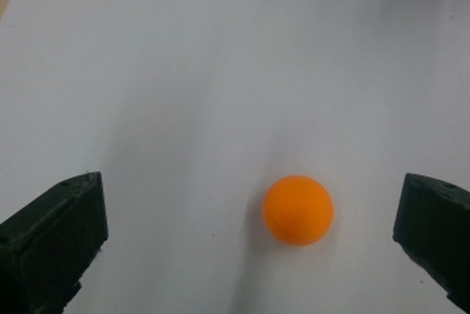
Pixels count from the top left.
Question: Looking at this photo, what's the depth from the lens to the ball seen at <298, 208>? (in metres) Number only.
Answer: 0.157

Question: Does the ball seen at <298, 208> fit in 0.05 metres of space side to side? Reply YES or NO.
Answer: YES

